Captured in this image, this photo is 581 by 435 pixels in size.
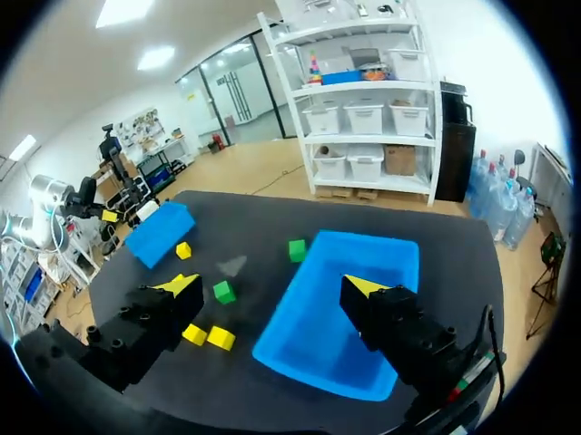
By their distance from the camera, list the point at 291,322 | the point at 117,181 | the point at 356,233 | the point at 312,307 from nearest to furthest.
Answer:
the point at 291,322 → the point at 312,307 → the point at 356,233 → the point at 117,181

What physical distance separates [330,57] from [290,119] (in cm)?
196.4

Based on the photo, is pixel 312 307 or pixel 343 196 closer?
pixel 312 307

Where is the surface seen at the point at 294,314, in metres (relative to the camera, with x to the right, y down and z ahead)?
(0.024, 0.155, 0.256)

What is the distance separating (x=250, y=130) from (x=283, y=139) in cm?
78.7

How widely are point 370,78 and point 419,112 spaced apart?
1.372 ft

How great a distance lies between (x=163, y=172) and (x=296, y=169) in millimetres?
2898

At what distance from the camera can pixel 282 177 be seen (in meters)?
2.25

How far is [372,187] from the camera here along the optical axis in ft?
4.71

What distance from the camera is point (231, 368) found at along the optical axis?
0.735 feet

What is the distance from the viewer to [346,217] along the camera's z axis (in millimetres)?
428

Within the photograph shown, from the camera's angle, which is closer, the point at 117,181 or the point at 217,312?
the point at 217,312

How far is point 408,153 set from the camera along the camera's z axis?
4.013 feet

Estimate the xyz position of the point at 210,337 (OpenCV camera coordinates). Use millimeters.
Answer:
(-111, 206, 248)

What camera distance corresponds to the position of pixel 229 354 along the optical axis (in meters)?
0.24

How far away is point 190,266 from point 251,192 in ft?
5.83

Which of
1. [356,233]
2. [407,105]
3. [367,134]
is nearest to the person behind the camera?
[356,233]

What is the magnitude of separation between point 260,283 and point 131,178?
8.441 ft

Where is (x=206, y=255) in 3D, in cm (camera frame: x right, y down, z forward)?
(-18.4, 11.3, 46.0)

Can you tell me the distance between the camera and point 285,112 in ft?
10.18

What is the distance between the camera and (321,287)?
12.11 inches

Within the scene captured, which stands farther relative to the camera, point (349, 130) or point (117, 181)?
point (117, 181)

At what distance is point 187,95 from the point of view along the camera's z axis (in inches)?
142.49
